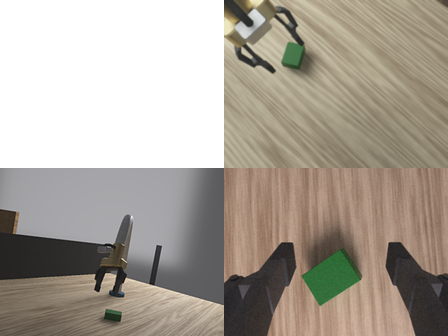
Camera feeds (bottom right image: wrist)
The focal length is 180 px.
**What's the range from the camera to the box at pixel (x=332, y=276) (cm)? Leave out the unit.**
23.7

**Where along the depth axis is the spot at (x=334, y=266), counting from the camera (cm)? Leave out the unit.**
23.5

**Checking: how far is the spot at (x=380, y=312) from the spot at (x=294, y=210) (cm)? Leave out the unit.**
19.8

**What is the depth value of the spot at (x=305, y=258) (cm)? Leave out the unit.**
27.4

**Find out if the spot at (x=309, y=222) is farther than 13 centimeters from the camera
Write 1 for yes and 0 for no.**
1

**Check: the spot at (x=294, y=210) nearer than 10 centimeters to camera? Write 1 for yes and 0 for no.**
0

